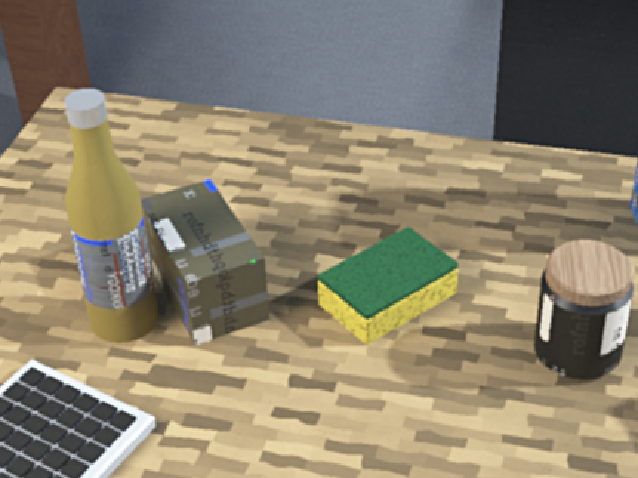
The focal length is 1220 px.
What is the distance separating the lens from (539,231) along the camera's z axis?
1.16 meters

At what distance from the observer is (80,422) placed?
971mm

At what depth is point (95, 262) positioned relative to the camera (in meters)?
1.01

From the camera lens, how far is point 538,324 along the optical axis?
100.9 centimetres

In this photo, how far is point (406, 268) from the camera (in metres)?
1.07

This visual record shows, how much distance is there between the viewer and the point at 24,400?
992 millimetres

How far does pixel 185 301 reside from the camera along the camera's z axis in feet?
3.40

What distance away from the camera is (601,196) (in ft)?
3.94

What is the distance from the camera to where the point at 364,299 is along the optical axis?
104.2 centimetres
